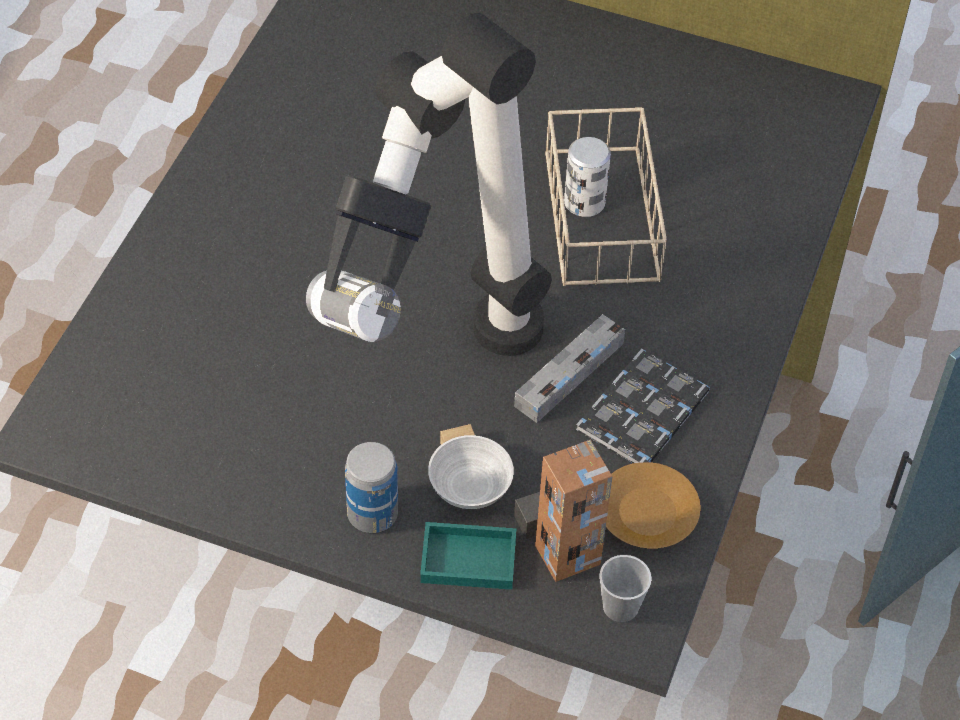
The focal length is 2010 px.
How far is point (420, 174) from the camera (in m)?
3.25
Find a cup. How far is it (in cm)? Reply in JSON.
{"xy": [623, 586], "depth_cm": 277.2}
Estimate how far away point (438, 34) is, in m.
3.45
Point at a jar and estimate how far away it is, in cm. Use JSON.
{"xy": [371, 487], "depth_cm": 274.2}
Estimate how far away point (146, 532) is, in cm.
380.8
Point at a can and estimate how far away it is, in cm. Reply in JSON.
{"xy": [587, 176], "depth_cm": 312.6}
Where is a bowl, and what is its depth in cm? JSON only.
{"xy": [470, 471], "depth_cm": 289.7}
